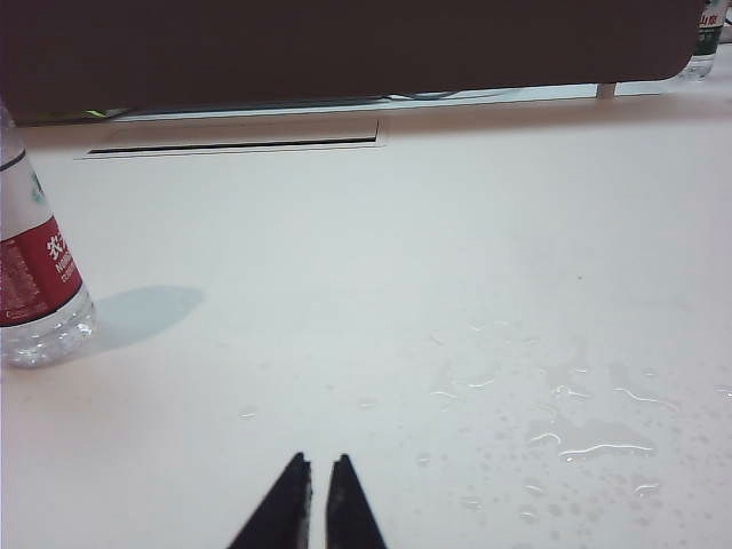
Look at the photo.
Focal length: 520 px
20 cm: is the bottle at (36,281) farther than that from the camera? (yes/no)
yes

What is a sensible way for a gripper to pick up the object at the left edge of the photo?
Gently by its sides, keeping it upright

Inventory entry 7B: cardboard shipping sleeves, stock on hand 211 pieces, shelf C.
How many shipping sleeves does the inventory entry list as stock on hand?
The entry lists 211 pieces.

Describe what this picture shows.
A dark gripper points over a white tabletop with scattered water droplets, with a red-labelled plastic bottle at the left, a dark panel across the top and part of another bottle in the top right corner.

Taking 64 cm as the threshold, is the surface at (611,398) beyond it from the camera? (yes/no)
no

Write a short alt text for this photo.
A gripper over a wet white table with a bottle to one side.

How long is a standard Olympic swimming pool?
A standard Olympic swimming pool is 50 metres long.

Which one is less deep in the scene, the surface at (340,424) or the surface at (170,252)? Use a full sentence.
Measured from the camera, the closer of the surface at (340,424) and the surface at (170,252) is the surface at (340,424).

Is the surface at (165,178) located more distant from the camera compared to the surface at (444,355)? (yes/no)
yes

